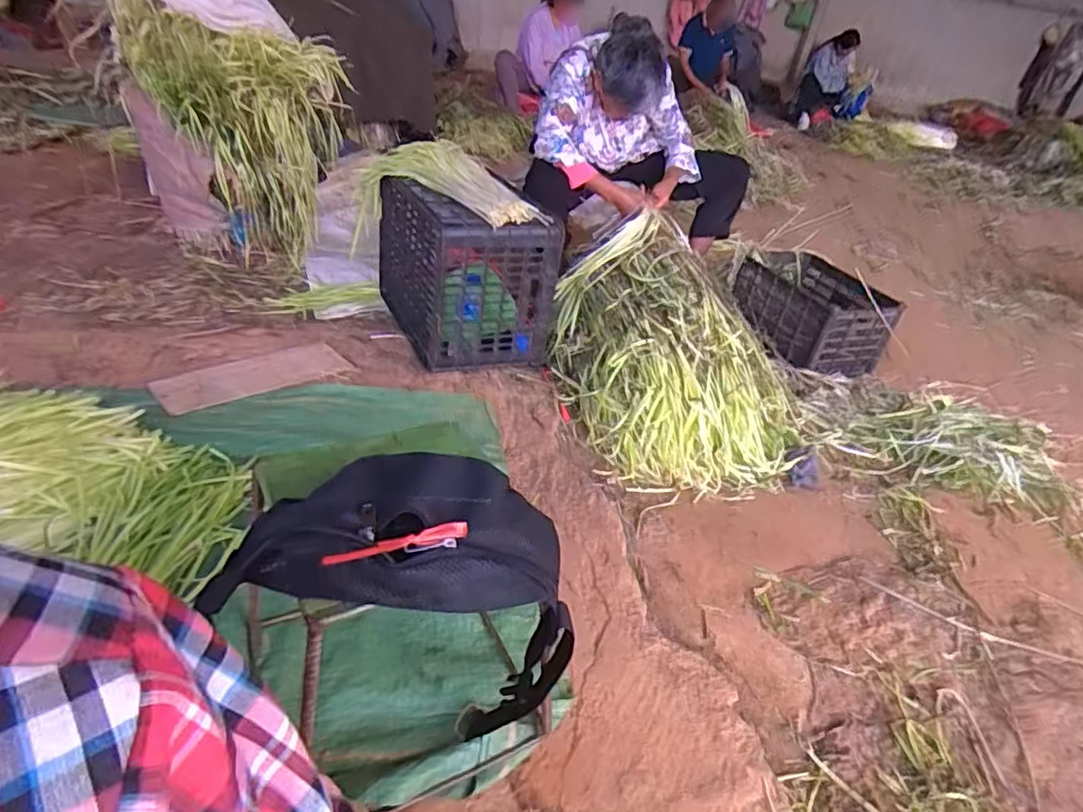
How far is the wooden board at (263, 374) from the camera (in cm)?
120.1
